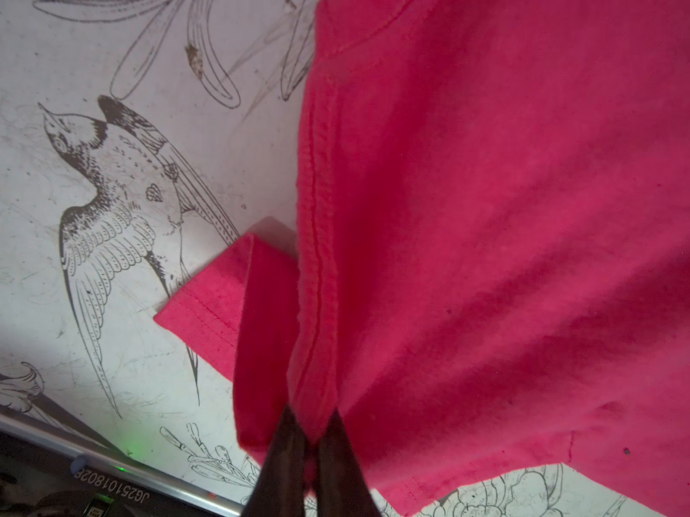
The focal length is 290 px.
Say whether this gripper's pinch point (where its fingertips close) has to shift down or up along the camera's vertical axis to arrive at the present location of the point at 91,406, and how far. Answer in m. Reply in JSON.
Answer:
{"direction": "down", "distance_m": 0.030}

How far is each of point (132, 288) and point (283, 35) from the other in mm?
127

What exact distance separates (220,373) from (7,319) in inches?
4.36

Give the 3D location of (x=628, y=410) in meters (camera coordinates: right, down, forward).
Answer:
(0.140, 0.071, 0.163)

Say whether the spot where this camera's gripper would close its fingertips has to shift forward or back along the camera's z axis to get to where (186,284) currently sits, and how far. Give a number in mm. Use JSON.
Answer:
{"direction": "forward", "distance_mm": 39}

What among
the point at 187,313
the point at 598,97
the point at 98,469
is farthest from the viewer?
the point at 98,469

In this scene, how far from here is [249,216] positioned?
128 millimetres

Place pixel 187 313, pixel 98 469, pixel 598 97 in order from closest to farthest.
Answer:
pixel 598 97, pixel 187 313, pixel 98 469

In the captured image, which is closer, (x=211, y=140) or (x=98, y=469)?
(x=211, y=140)

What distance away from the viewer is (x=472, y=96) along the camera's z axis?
0.340 feet

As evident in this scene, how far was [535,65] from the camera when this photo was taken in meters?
0.101

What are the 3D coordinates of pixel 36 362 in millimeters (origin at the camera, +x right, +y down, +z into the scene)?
(-166, 53, 139)

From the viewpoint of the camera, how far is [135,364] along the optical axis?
5.71 inches

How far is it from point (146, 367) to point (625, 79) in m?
0.230

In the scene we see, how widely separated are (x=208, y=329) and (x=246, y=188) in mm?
70

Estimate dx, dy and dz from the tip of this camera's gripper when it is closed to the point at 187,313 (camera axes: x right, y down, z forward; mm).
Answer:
(-69, -23, 43)

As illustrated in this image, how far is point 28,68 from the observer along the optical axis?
0.329ft

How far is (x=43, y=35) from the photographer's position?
0.321 feet

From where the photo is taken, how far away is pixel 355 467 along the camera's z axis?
0.067 meters

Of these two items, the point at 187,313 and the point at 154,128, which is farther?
the point at 187,313

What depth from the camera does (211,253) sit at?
5.17 inches

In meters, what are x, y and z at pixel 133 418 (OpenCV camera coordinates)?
(-0.122, 0.086, 0.156)

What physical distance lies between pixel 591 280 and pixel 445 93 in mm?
85

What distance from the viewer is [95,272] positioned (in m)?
0.128

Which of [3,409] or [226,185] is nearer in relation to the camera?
[226,185]

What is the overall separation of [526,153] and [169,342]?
17.5 cm

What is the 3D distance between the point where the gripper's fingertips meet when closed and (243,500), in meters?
0.143
